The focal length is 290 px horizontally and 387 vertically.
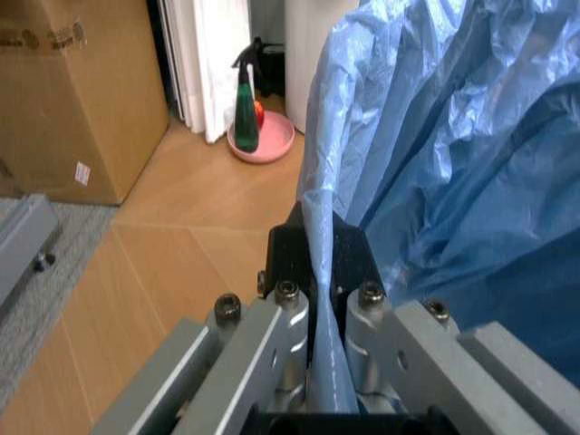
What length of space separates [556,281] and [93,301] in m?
0.703

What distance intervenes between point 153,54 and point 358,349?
0.945 m

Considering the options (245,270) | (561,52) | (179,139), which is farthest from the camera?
(179,139)

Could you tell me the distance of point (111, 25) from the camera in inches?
26.63

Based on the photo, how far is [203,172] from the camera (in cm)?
84.1

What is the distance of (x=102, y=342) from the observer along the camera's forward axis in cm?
54.2

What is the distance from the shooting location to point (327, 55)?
120 millimetres

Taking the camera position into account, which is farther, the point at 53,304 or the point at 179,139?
the point at 179,139

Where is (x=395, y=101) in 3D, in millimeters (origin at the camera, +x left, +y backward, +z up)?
(-59, -158, 48)

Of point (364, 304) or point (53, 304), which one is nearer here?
point (364, 304)

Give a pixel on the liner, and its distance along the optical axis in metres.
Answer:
(435, 136), 0.173 metres

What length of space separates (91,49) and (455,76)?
2.386ft

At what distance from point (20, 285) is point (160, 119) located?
0.479m

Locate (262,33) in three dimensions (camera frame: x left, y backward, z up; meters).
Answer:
(0.106, -1.240, 0.592)

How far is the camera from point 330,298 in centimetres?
9.5

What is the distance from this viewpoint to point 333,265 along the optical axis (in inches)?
3.95

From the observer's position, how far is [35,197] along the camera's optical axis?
0.620 m

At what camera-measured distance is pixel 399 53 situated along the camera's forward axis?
148 mm
